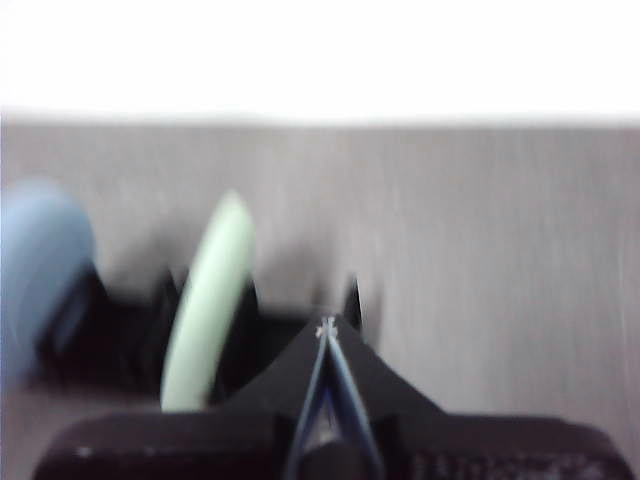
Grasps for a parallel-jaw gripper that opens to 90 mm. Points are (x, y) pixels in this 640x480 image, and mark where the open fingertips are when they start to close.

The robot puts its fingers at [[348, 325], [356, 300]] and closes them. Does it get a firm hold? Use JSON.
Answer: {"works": false, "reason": "too_narrow"}

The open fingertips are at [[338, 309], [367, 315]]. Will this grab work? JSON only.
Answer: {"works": true}

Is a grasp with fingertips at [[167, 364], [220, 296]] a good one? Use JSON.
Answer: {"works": false, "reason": "finger_hits_object"}

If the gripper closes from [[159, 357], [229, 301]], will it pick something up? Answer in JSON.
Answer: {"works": false, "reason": "slips"}

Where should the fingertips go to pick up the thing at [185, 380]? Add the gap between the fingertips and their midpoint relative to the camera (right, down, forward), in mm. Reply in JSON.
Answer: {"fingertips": [[199, 247], [261, 273]], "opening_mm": 64, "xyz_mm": [-80, 17, 368]}

